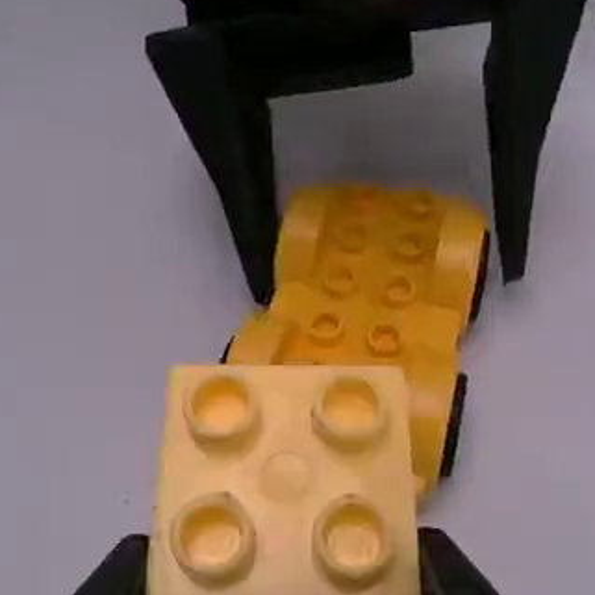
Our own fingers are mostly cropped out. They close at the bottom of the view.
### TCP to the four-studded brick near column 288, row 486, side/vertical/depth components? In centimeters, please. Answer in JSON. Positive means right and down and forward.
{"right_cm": 0.0, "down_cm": -1.1, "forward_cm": 0.4}

